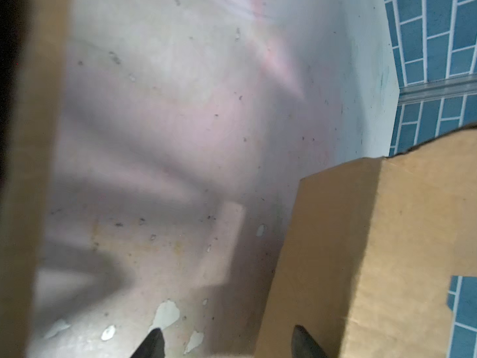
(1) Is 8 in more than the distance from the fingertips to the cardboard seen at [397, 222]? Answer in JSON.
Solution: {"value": true}
